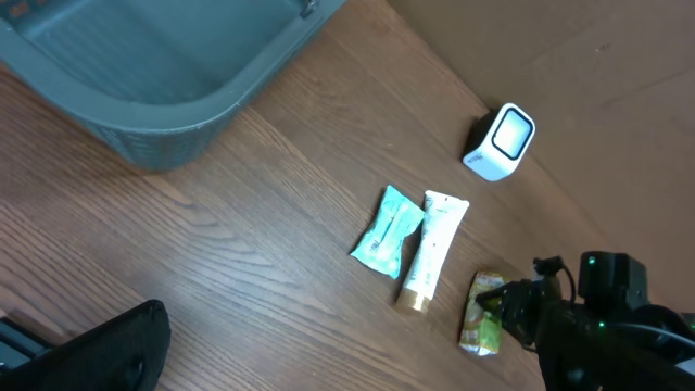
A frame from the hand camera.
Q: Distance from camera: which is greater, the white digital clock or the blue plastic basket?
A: Looks like the white digital clock.
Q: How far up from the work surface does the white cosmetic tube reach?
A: It stands 48 mm high.
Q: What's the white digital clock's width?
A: Around 103 mm, I'd say.
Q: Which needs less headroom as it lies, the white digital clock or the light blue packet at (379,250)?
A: The light blue packet is less tall.
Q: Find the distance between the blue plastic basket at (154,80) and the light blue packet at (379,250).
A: That's roughly 388 mm.
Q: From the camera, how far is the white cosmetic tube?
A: Estimated at 584 mm.
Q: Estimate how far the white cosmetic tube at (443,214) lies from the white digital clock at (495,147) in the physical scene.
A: 171 mm or so.
